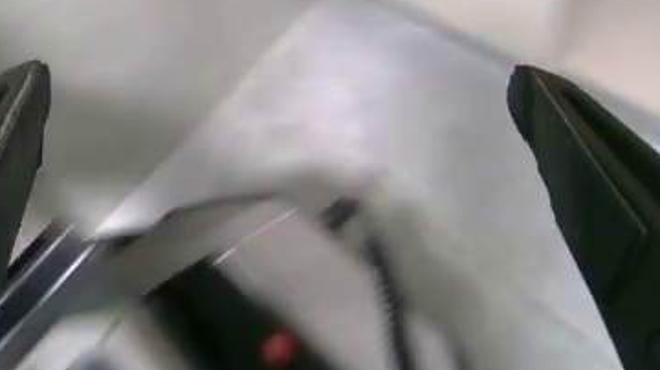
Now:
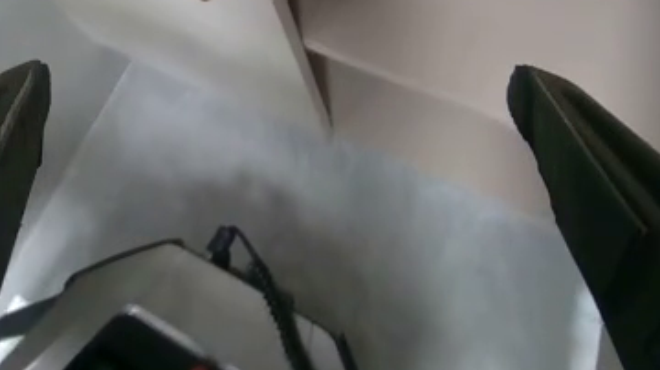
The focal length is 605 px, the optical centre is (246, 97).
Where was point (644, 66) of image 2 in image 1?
out of view
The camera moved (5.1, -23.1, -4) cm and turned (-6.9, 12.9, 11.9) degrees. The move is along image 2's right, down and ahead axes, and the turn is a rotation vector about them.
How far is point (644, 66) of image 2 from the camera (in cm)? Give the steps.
Same point in image 1: out of view, so can't triangulate
Estimated depth ≈ 51.7 cm
